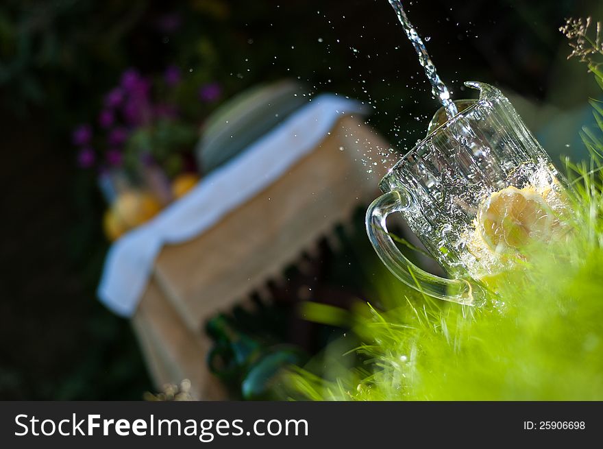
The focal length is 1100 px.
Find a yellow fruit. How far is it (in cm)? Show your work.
Location: (514, 219)
Opposite edges: (477, 227), (551, 210)
Apparent span = √((551 − 477)² + (227 − 210)²) = 76 px
True span ≈ 6.4 cm
Distance = focal length × true span / apparent span = 1100 × 6.4 / 76 = 92.6 cm
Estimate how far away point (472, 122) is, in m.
0.97
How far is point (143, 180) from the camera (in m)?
2.84
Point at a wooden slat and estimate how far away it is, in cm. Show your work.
Location: (269, 227)
Opposite edges: (173, 304), (382, 143)
Apparent span = √((382 − 173)² + (304 − 143)²) = 264 px
True span ≈ 54.0 cm
Distance = focal length × true span / apparent span = 1100 × 54.0 / 264 = 225.0 cm
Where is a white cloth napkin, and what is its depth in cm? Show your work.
Location: (216, 199)
Opposite edges: (99, 293), (343, 98)
Apparent span = √((343 − 99)² + (293 − 98)²) = 312 px
True span ≈ 65.5 cm
Distance = focal length × true span / apparent span = 1100 × 65.5 / 312 = 230.9 cm
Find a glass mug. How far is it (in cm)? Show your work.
Location: (460, 195)
Opposite edges: (407, 283), (512, 106)
Apparent span = √((512 − 407)² + (283 − 106)²) = 206 px
True span ≈ 18.1 cm
Distance = focal length × true span / apparent span = 1100 × 18.1 / 206 = 96.7 cm
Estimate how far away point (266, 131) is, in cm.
229.8
